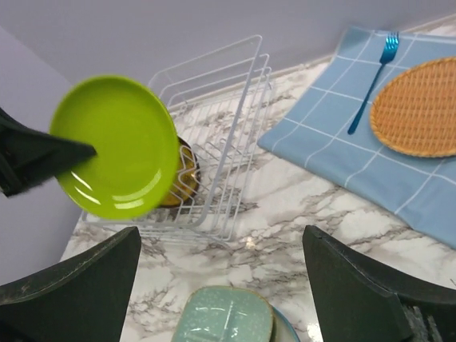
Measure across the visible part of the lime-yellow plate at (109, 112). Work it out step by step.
Actual span ≈ 14.7 cm
Edge pixels: (104, 76), (126, 218)
Span in the image = √((126 - 104)² + (218 - 76)²) = 144 px
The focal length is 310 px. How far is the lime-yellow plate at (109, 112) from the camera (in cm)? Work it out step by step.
Distance = focal length · actual span / span in the image = 310 · 14.7 / 144 = 31.6 cm
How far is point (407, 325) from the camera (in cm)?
6.0
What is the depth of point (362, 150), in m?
0.479
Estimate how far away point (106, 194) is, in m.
0.342
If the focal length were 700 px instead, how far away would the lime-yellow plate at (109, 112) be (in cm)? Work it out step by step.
Distance = focal length · actual span / span in the image = 700 · 14.7 / 144 = 71.5 cm
